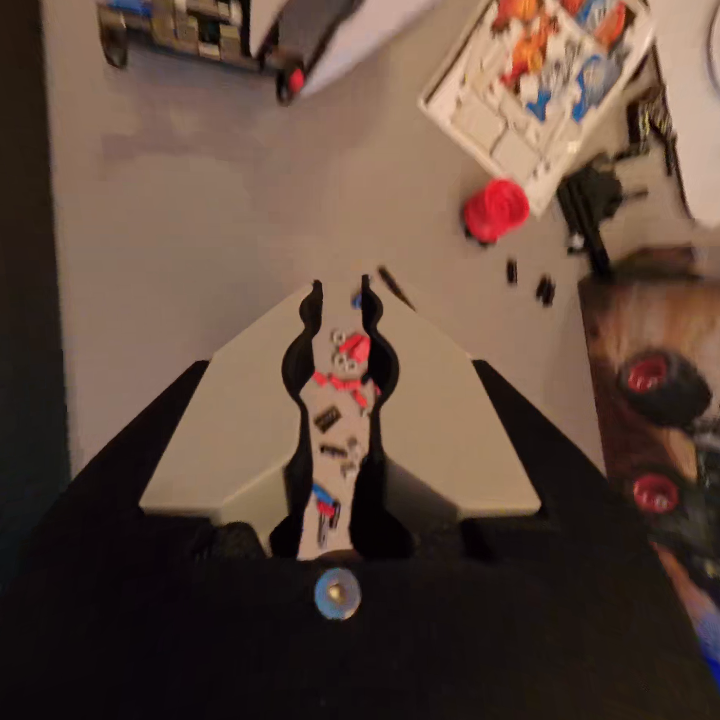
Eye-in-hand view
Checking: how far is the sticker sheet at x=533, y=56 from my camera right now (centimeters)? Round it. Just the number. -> 23
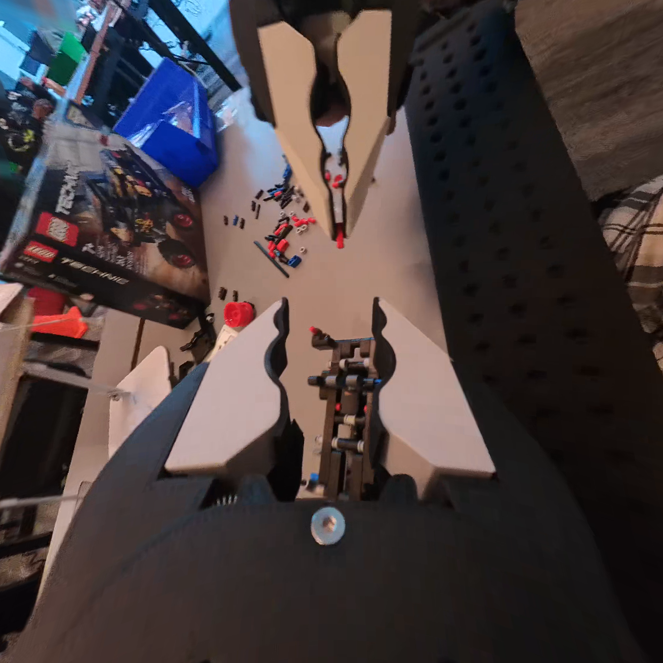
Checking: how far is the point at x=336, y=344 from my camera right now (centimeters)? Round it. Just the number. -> 22
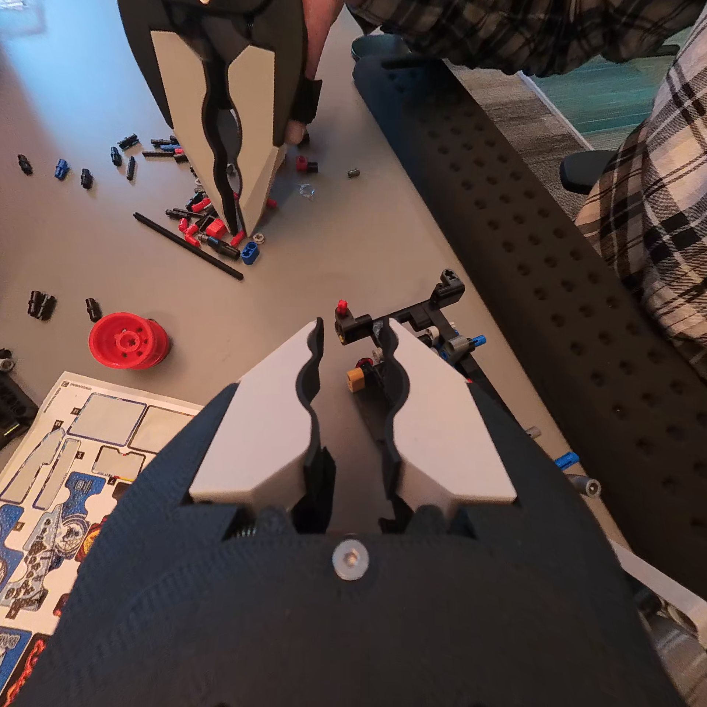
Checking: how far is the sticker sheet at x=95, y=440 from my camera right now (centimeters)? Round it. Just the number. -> 16
